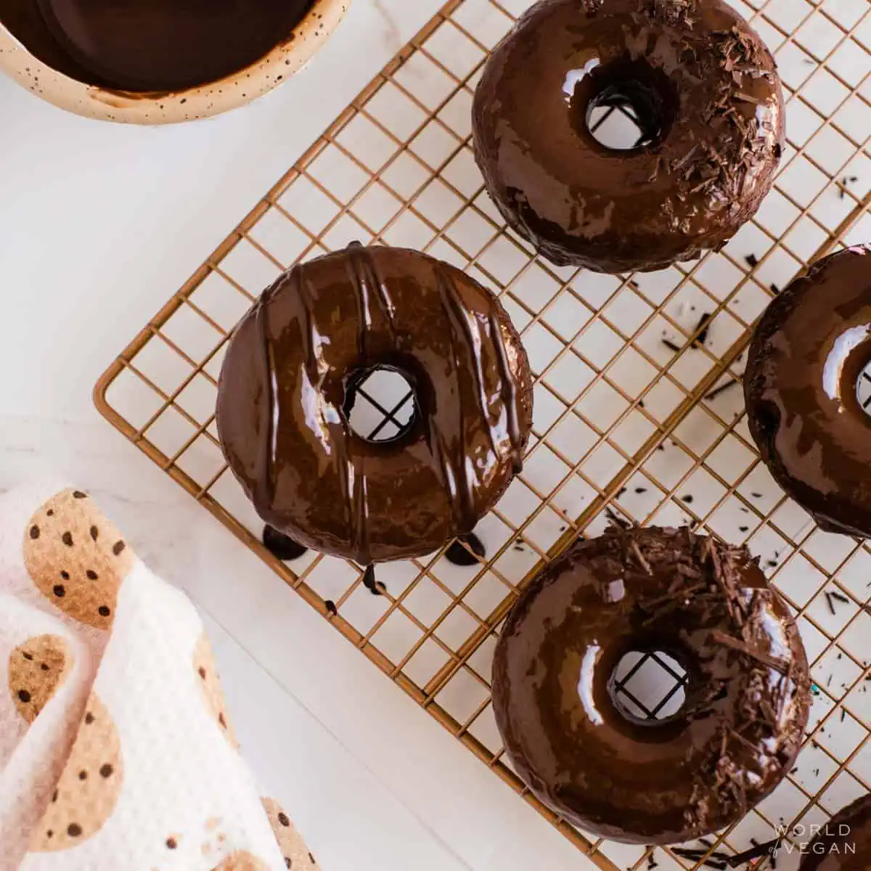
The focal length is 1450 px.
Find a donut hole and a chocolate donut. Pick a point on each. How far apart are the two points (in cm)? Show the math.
Donut hole: pixel (628, 105), depth ≈ 40.4 cm
Chocolate donut: pixel (623, 745), depth ≈ 36.3 cm
Gap in the image plane ≈ 16.9 cm
Depth gap = 40.4 − 36.3 = 4.1 cm
Distance = √(gap in the image plane² + depth gap²) = √(16.9² + 4.1²) = 17.4 cm
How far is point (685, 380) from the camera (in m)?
0.41
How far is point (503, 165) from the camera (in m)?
0.37
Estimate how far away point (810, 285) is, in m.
0.38
